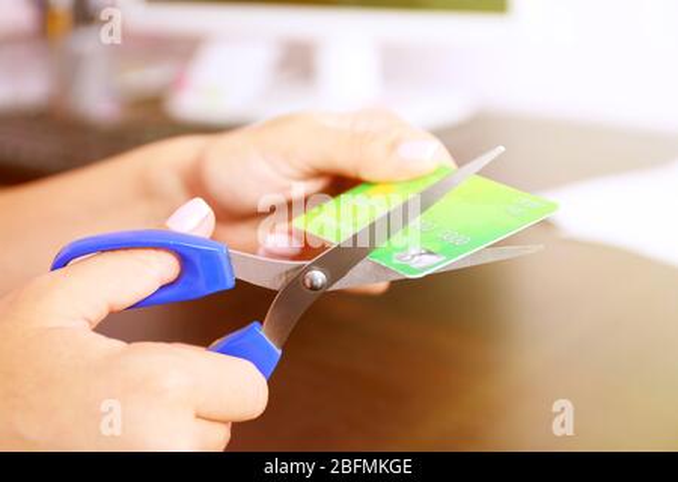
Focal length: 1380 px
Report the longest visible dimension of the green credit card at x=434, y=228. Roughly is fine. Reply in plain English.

Measured end to end, the green credit card at x=434, y=228 is approximately 9 centimetres.

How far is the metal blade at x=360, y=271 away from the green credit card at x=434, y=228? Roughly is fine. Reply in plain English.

The metal blade at x=360, y=271 and the green credit card at x=434, y=228 sit about 3 centimetres from each other.

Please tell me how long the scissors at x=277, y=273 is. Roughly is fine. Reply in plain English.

Measured end to end, the scissors at x=277, y=273 is approximately 17 centimetres.

